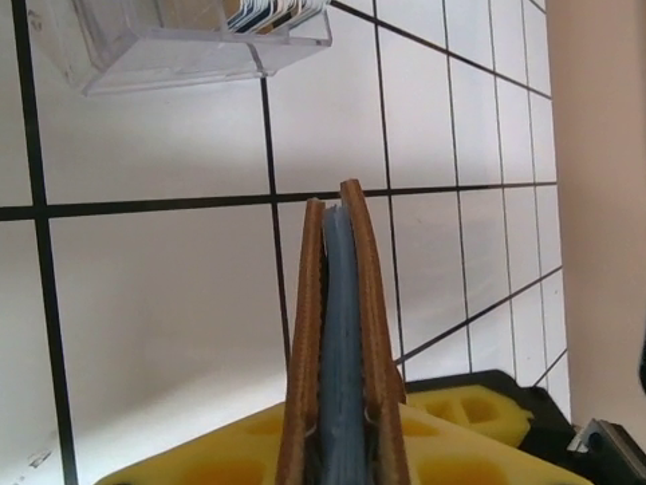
> Give the depth of the card holder at (x=338, y=338) relative to the camera. Answer in inches.
About 2.9 inches.
> Depth to pixel (x=563, y=315), please. Answer in inches.
About 24.8 inches.
> What is the Euclidean distance between the card holder at (x=338, y=338) and pixel (x=563, y=315) (inches)?
About 24.7 inches.
> distance camera pixel (x=467, y=398)
Answer in inches.
About 6.4 inches.
> Can you tell if pixel (x=215, y=2) is more than 2 inches away from the camera? Answer yes or no.
Yes.
